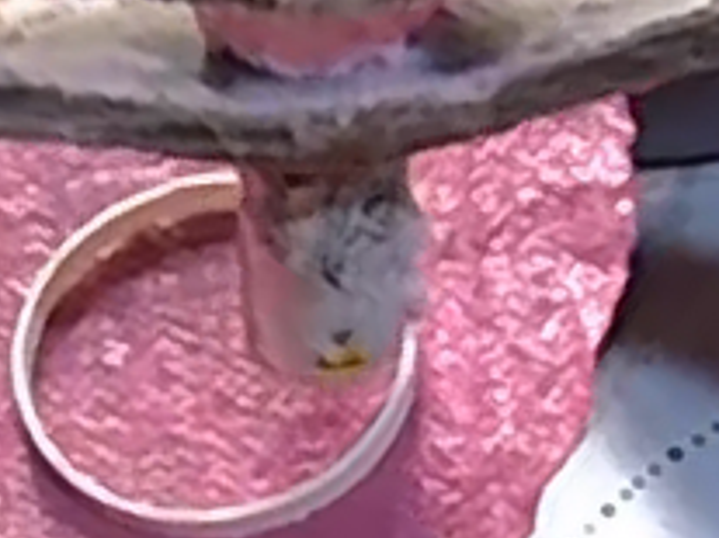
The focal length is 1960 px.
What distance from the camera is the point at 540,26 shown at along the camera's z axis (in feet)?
1.196

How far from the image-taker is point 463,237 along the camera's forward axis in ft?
1.497

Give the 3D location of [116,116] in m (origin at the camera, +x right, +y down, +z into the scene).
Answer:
(-0.043, -0.027, 0.348)

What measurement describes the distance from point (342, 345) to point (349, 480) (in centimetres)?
4.0

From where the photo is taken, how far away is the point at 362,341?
39.9cm

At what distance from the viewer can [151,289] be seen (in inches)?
17.85

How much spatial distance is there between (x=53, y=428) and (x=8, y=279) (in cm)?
4.2

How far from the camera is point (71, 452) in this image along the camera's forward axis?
42.9cm

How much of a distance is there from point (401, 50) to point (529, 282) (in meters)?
0.105

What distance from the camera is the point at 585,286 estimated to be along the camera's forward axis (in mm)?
441

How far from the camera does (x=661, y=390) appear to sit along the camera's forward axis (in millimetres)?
679

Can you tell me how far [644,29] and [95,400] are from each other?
15.0 cm

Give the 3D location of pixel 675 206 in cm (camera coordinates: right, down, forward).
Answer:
(11.3, -2.2, 72.1)

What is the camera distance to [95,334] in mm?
446

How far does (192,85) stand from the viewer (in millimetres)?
348

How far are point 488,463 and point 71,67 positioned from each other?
0.130 meters

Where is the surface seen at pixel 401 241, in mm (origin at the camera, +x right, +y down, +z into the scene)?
(8, -5, 392)
